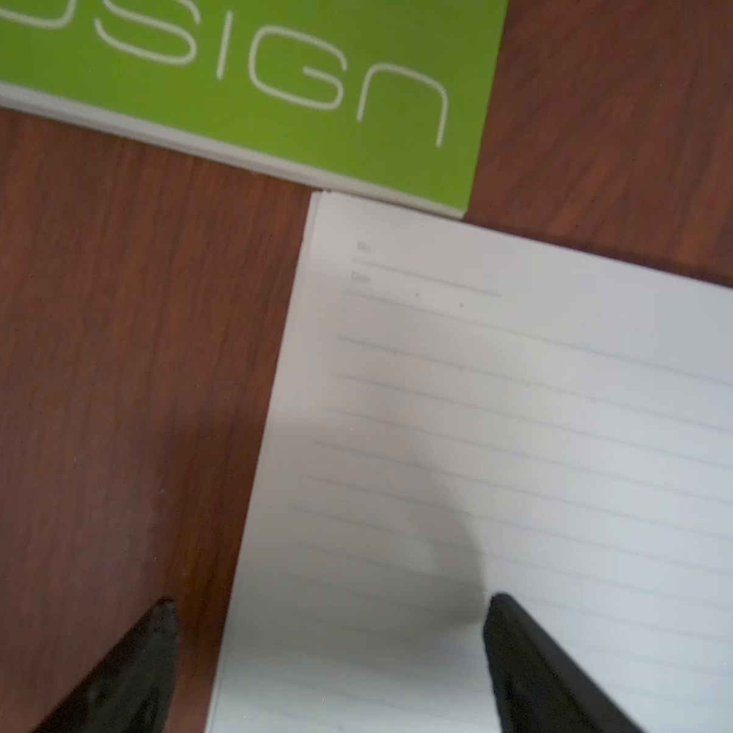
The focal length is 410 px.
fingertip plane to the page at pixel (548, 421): 1.0 inches
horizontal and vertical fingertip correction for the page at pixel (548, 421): right: 2.1 inches / up: 1.2 inches
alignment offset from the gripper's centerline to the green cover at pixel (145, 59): left: 1.6 inches / up: 4.1 inches
